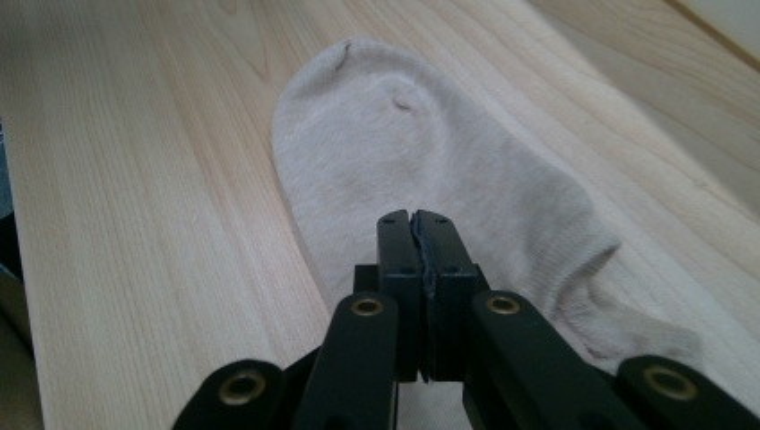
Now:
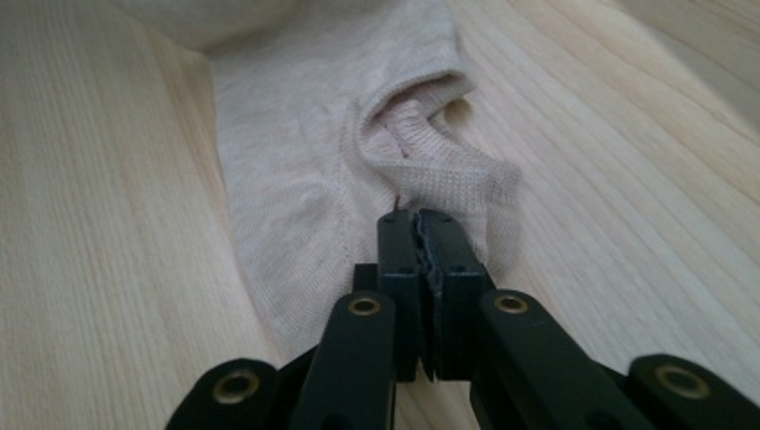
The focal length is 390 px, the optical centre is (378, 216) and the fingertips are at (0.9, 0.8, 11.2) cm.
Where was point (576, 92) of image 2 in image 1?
[569, 162]
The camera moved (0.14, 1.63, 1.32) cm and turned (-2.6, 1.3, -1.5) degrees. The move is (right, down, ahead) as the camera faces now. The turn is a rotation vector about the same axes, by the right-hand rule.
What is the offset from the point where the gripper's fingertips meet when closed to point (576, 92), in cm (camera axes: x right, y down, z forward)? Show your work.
In image 1: (569, 162)
Lens distortion: small
With the camera's turn undone = (569, 162) rotated by (2.6, -1.3, 1.5) degrees = (561, 149)
Shift in y = 149 - 92 = 57 px
Pixels from centre = 149 - 216 = -67 px
Depth = (focal length * move down - pixels from centre * move ahead) / shift = (390 * 1.63 - (-67) * 1.32) / 57 = (635.7 - (-88.44)) / 57 = 724.14 / 57 = 12.7 cm
Right of the camera = (x - centre x) * depth / focal length = (576 - 378) * 12.7 / 390 = 6.4 cm
Down from the camera = (y - centre y) * depth / focal length = (92 - 216) * 12.7 / 390 = -4.0 cm
Offset = (right, down, depth) - fingertips = (6.4, -4.0, 12.7) - (0.9, 0.8, 11.2) = (5.5, -4.8, 1.5) cm
Between the fingers? no
